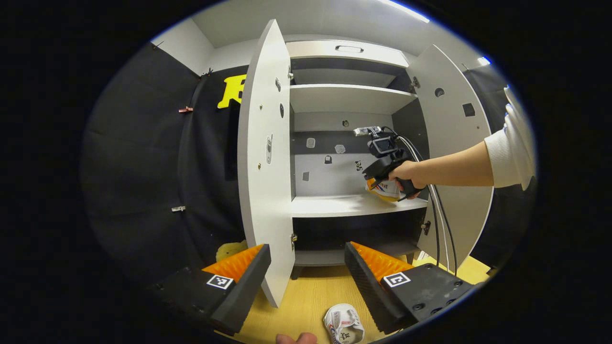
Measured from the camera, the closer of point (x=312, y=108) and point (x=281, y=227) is point (x=281, y=227).
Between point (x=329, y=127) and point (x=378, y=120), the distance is 26.1 centimetres.
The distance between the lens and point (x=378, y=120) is 66.2 centimetres.
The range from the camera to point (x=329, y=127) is 68.2 centimetres.
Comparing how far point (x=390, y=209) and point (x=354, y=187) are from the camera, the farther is point (x=354, y=187).
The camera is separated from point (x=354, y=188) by 70.0 centimetres.
